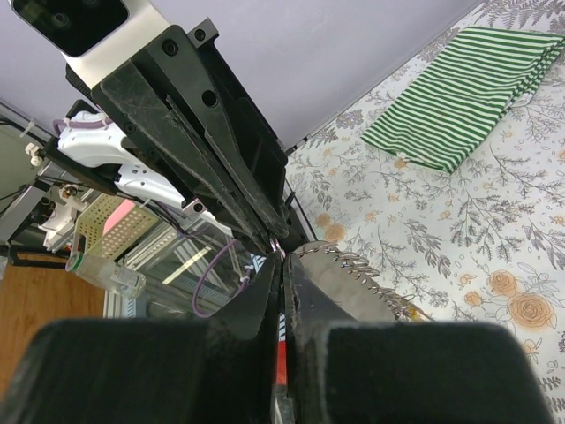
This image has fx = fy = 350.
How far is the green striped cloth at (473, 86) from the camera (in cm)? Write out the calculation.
Physical size: about 26.9 cm
Endpoints: (407, 157), (527, 31)
Apparent size = sqrt((527 - 407)^2 + (157 - 31)^2) = 174 px
Distance from the camera = focal length * physical size / apparent size = 350 * 26.9 / 174 = 54.1 cm
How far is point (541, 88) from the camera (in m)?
0.502
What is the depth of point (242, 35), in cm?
64.1
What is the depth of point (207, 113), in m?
0.172
